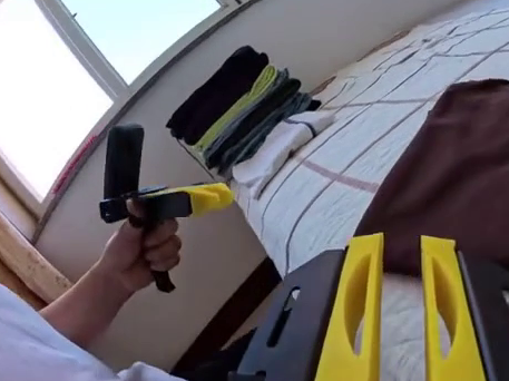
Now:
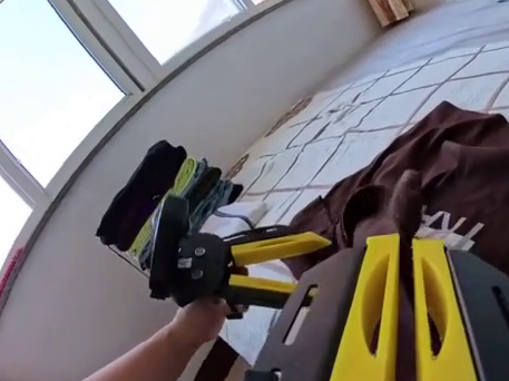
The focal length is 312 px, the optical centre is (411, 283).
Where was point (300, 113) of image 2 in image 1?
[395, 42]
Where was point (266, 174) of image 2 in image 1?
[345, 91]
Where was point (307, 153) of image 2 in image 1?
[389, 74]
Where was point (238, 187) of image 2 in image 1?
[316, 102]
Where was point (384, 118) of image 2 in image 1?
[474, 46]
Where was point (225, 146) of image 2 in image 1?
[314, 64]
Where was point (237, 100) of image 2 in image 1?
[334, 23]
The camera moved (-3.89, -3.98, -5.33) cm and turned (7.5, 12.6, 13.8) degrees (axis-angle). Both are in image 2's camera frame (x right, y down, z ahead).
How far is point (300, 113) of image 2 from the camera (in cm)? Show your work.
Match in image 1: (395, 42)
Lens distortion: too large to triangulate
Depth by eye: about 100.9 cm
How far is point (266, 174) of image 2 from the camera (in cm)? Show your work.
Match in image 1: (345, 91)
Lens distortion: too large to triangulate
Depth by eye: about 75.0 cm
